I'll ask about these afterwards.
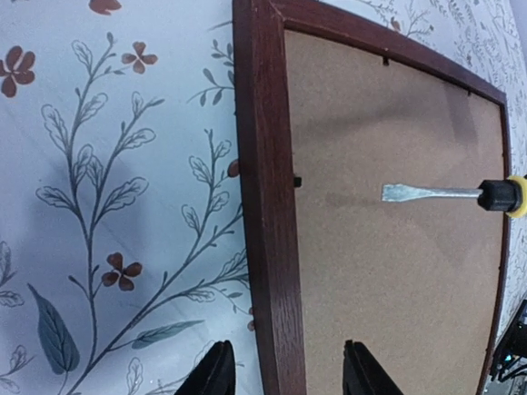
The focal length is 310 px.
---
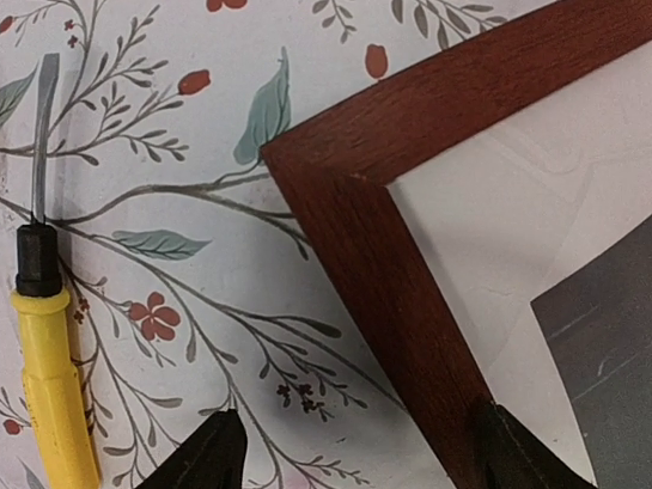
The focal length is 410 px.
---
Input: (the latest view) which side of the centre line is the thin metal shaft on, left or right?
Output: left
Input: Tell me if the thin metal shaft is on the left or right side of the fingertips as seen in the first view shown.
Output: right
